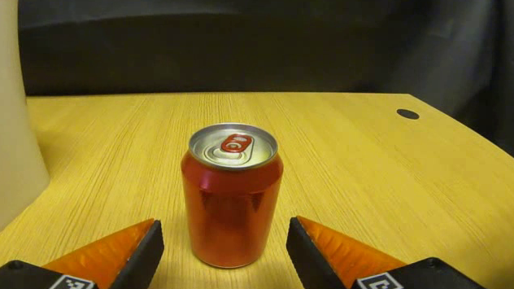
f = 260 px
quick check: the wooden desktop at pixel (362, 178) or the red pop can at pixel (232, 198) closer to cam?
The red pop can, I think.
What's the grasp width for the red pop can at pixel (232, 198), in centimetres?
I'd put it at 5.7 centimetres.
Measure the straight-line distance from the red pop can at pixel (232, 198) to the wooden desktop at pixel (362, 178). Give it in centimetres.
My estimate is 22.7 centimetres.
